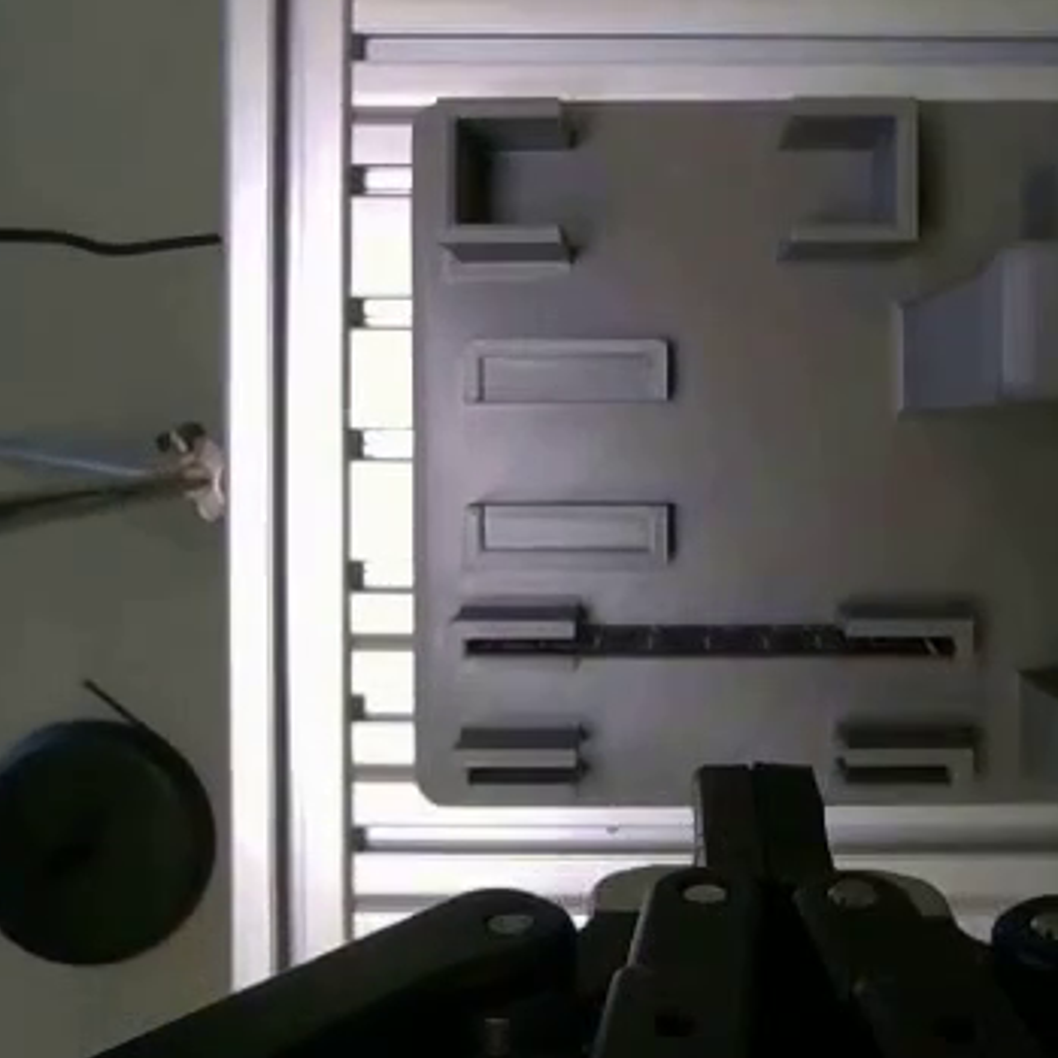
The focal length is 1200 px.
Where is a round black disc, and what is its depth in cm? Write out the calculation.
Pixel: (92, 832)
Opposite edges: (90, 723), (90, 962)
Span in the image = 962 − 723 = 239 px
Real span ≈ 22.9 cm
Distance from the camera = focal length × real span / span in the image = 1200 × 22.9 / 239 = 115.0 cm
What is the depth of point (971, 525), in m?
0.350
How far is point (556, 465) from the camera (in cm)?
34.8
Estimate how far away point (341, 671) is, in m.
0.359
